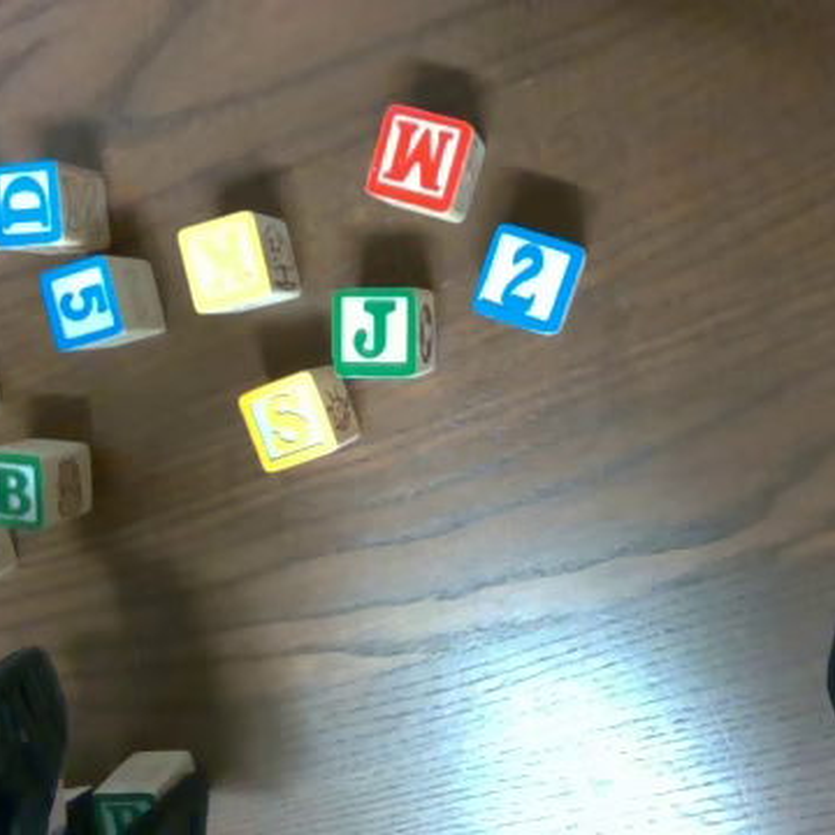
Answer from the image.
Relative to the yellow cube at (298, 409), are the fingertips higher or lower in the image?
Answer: Lower
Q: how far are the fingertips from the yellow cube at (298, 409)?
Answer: Roughly 180 millimetres
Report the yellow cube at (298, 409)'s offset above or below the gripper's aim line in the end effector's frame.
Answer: 38 millimetres down
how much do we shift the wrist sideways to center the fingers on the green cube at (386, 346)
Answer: 13 millimetres left
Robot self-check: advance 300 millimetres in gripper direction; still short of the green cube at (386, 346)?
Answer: No
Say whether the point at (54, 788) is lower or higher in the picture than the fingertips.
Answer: Lower
